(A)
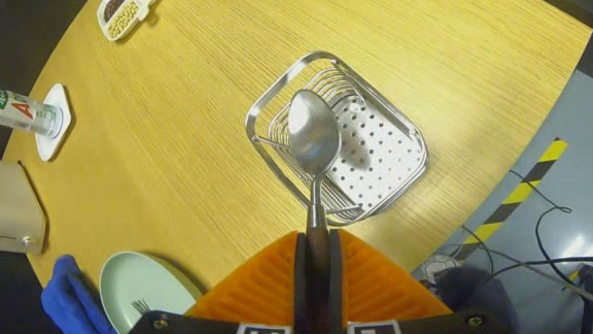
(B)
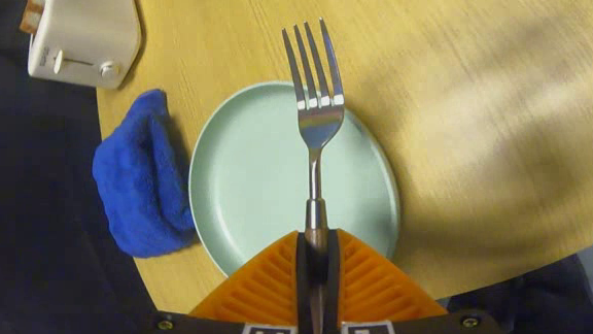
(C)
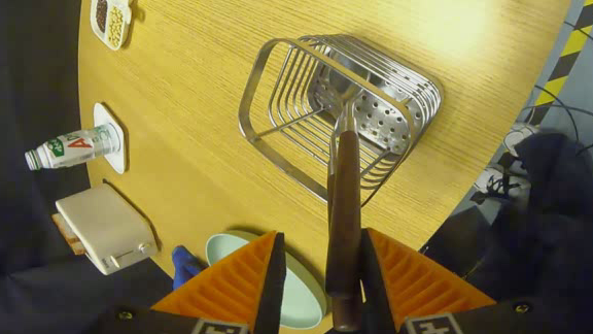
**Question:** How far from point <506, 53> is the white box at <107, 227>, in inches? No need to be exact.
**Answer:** Best guess: 28 in.

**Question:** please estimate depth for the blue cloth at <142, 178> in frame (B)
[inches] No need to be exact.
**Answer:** Approximately 12 in.

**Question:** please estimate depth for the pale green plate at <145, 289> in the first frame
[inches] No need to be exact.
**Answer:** The depth is 14 in.

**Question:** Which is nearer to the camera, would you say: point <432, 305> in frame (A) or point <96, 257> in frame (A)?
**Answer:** Should be point <432, 305> in frame (A).

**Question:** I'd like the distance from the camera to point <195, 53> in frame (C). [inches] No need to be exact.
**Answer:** Point <195, 53> in frame (C) sits about 15 in away.

